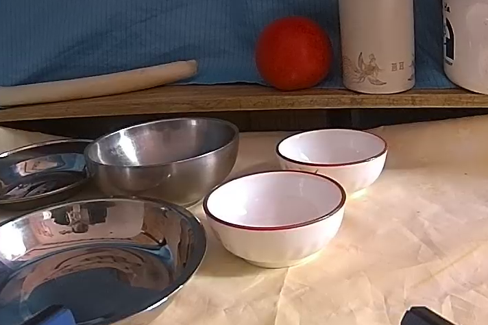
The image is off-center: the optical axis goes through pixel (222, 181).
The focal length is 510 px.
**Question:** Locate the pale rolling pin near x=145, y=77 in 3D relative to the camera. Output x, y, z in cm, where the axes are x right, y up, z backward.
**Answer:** [-9.4, 11.1, -50.6]

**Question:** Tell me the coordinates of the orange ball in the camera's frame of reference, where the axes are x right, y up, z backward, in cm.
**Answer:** [5.0, 11.8, -43.7]

